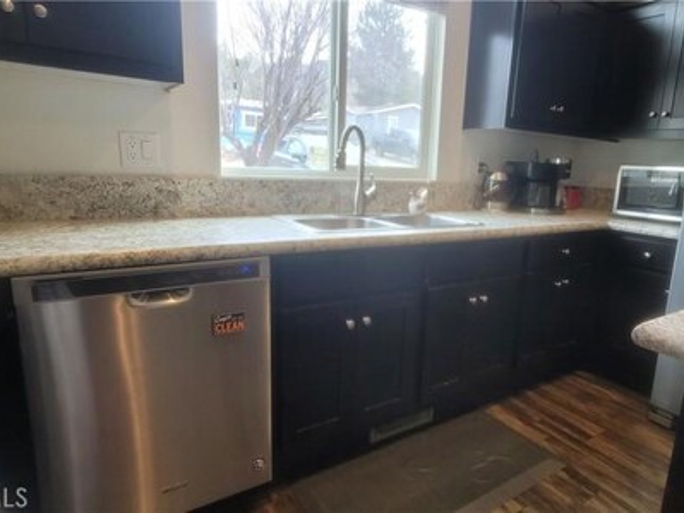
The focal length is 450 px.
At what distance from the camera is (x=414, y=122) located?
232 cm

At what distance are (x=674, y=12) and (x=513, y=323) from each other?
5.80 ft

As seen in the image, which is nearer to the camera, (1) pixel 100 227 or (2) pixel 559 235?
(1) pixel 100 227

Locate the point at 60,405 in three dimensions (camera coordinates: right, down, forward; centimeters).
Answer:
(-67, 36, 120)

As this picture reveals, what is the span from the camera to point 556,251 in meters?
1.99

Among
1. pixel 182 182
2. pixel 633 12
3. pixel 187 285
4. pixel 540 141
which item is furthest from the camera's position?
pixel 540 141

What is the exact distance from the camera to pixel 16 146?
155 centimetres

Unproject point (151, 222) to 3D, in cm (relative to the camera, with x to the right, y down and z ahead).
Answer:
(-64, -12, 166)

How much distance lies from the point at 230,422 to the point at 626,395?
6.15ft

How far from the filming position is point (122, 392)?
4.06 feet

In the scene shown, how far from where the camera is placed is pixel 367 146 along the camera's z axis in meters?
2.21

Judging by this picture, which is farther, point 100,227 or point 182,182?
point 182,182

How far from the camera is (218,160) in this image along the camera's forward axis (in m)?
1.85

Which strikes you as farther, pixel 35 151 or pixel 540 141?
pixel 540 141

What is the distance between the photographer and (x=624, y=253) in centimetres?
206

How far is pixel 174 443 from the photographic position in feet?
4.33

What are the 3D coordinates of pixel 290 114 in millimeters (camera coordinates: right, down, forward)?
(-213, -624, 2026)

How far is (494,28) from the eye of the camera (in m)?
2.20

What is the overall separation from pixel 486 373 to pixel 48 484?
60.4 inches

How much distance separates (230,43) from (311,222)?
76cm

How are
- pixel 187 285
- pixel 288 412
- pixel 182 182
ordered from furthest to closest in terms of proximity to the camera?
pixel 182 182, pixel 288 412, pixel 187 285

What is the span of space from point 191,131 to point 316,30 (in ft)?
2.36

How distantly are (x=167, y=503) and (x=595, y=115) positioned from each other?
8.69 ft
